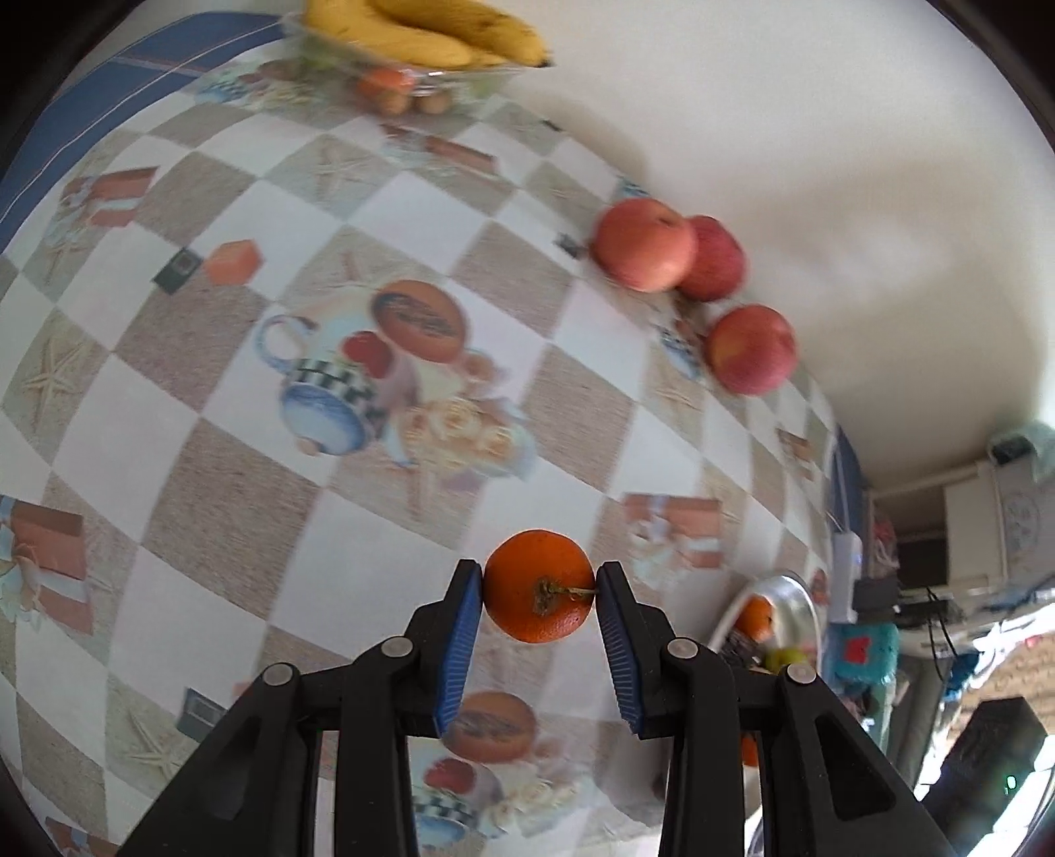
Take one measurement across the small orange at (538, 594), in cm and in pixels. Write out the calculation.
Physical size: about 3.3 cm
Endpoints: (538, 529), (538, 642)
Apparent size = 642 - 529 = 113 px
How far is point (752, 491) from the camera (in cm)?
28.5
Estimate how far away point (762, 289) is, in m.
0.369
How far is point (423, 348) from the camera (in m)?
0.178
